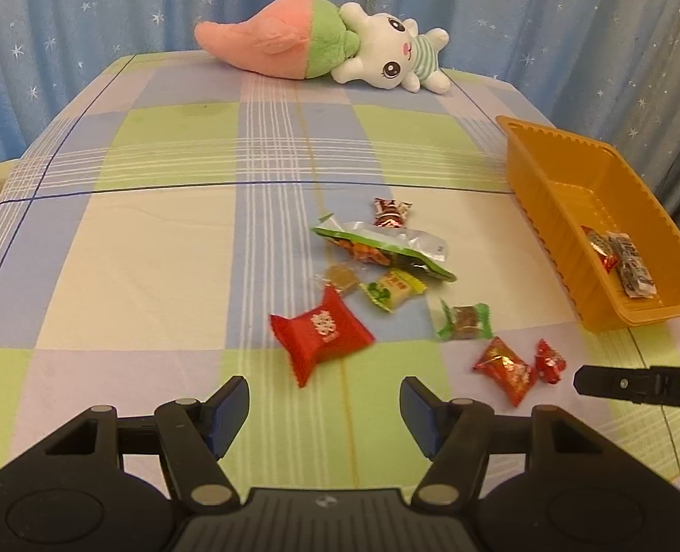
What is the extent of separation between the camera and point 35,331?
0.220 metres

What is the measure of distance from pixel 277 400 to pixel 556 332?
0.232 metres

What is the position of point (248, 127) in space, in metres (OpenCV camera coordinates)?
(-0.104, -0.172, 0.416)

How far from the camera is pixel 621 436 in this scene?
0.754ft

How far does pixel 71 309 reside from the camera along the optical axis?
0.239m

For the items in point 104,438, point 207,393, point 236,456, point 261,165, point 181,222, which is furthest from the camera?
point 261,165

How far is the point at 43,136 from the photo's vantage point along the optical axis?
1.226ft

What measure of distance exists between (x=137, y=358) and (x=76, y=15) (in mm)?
756

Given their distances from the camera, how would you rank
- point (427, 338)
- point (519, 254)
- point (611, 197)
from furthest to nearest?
point (611, 197) → point (519, 254) → point (427, 338)

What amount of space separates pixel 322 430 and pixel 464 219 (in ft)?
0.805

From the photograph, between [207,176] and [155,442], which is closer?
[155,442]

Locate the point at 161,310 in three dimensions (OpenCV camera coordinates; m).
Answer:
(-0.125, 0.024, 0.252)

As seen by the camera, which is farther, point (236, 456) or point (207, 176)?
point (207, 176)

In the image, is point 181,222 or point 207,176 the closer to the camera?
point 181,222

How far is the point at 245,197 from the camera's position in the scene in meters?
0.339

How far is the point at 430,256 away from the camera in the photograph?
0.308 metres

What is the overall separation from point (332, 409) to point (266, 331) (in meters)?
0.069

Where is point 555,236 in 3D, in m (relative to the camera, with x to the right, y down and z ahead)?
(0.202, -0.039, 0.325)

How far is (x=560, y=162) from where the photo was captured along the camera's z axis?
0.422m

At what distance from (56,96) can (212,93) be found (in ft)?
1.681

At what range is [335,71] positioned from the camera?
0.501 meters

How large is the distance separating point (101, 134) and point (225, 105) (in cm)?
16.2

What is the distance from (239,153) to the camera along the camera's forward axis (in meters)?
0.380
